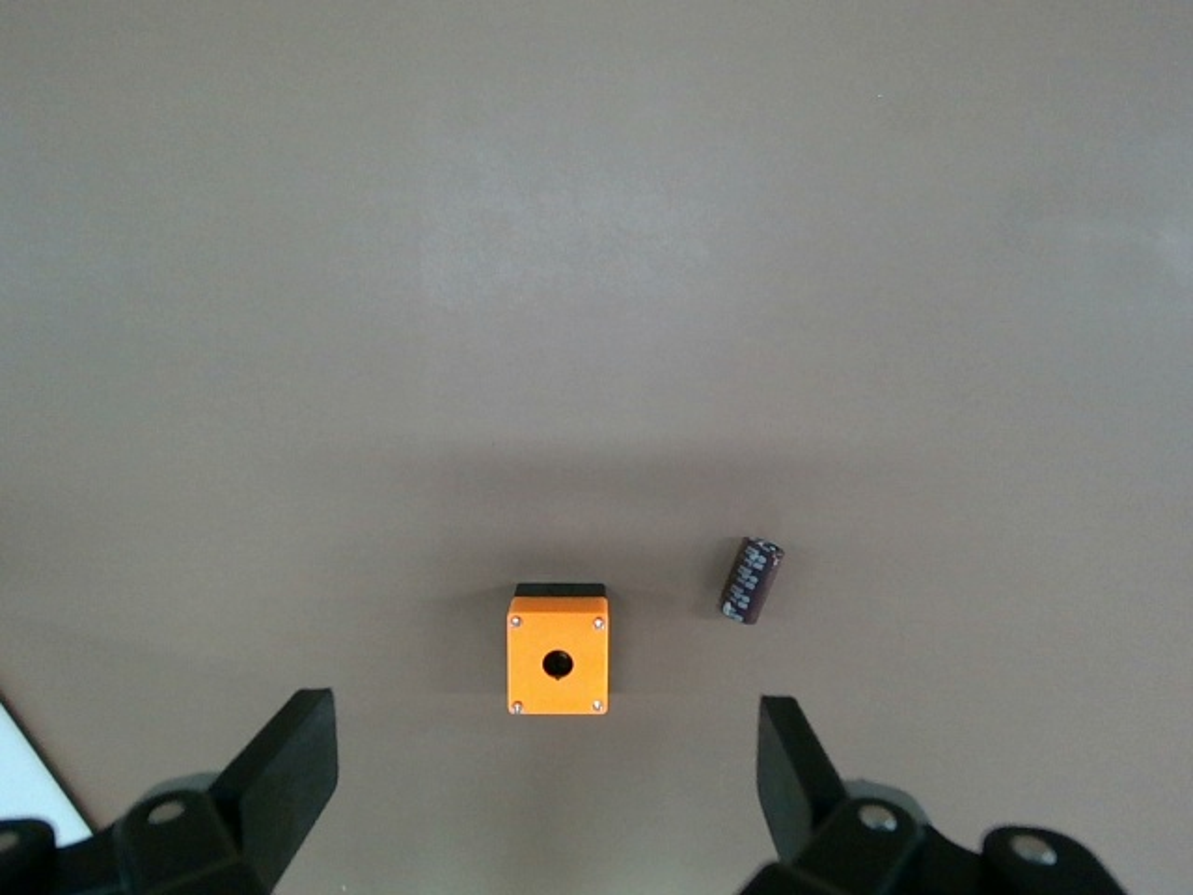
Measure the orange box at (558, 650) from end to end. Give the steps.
True size ≈ 9.4 cm
Endpoints: (558, 584), (558, 713)
Apparent size = 713 - 584 = 129 px
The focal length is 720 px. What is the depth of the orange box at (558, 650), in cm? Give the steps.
Depth = focal length * true size / apparent size = 720 * 9.4 / 129 = 52.5 cm
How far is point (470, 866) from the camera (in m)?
0.611
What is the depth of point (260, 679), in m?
0.578
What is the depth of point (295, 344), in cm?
53.4
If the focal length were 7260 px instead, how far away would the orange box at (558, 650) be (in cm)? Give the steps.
Depth = focal length * true size / apparent size = 7260 * 9.4 / 129 = 529.0 cm
